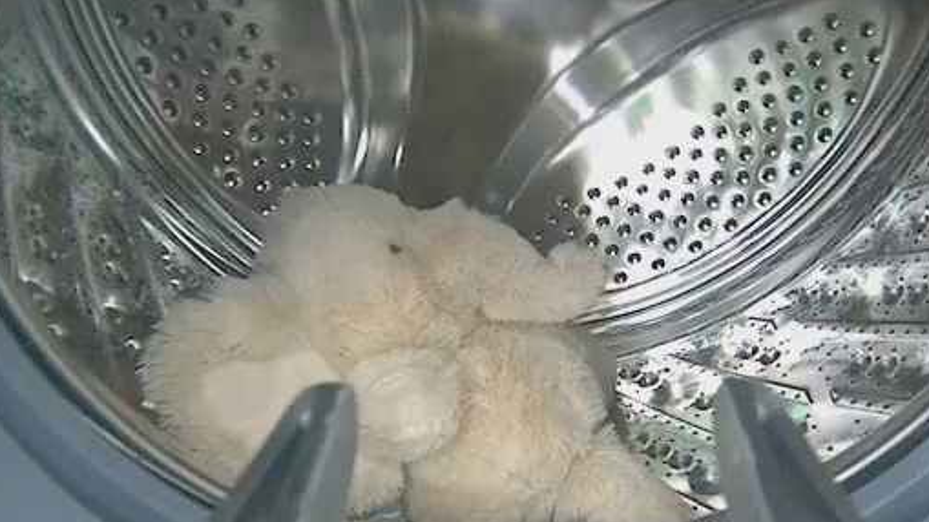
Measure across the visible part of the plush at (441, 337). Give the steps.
Real span ≈ 14.1 cm
Endpoints: (399, 505), (474, 209)
Span in pixels = sqrt((474 - 399)^2 + (505 - 209)^2) = 305 px
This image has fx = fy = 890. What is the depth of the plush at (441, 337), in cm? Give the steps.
Depth = focal length * real span / span in pixels = 890 * 14.1 / 305 = 41.1 cm
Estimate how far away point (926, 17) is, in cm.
52.2
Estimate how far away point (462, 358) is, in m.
0.411
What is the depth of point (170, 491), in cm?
27.9
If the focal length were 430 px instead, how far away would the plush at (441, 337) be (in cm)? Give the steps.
Depth = focal length * real span / span in pixels = 430 * 14.1 / 305 = 19.9 cm
